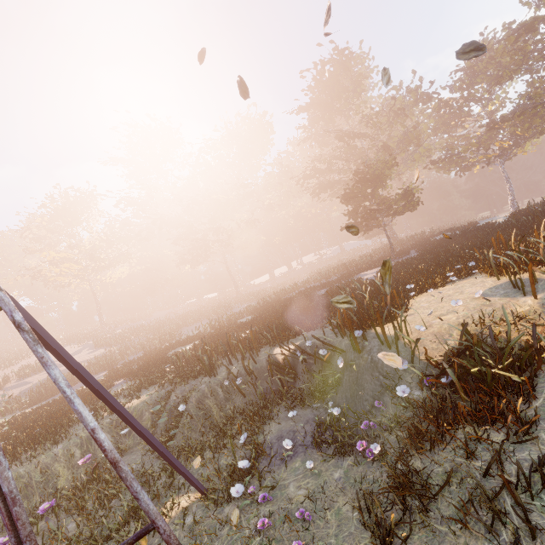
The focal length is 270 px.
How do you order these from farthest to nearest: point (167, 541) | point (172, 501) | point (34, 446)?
point (34, 446) > point (172, 501) > point (167, 541)

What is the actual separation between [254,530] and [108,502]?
4.36 m

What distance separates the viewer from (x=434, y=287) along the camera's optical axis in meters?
9.96

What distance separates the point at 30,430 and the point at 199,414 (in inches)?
392

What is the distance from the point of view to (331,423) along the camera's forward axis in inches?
242

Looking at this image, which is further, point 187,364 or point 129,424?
point 187,364

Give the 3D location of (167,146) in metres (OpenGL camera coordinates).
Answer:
(-21.76, 25.99, -56.38)

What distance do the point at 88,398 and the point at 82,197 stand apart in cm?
4774

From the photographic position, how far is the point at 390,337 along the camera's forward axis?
7.25 metres

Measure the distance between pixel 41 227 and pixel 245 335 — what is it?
49.9 meters

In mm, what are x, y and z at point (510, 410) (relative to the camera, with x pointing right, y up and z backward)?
(3668, -2119, -4199)

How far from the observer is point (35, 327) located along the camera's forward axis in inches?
120

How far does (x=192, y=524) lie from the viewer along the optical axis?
484 centimetres

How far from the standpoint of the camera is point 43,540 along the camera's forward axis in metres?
5.97

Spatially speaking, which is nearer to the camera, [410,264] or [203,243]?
[410,264]

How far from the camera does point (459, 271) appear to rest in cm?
1021

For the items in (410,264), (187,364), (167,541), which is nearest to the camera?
(167,541)

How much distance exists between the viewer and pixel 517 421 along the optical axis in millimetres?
4008

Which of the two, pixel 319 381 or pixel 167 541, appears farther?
pixel 319 381

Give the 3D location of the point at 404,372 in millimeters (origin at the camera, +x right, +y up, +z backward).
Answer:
(2876, -2173, -5918)

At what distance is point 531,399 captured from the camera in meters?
4.34

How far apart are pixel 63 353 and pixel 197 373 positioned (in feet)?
27.4

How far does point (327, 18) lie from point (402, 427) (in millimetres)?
7440
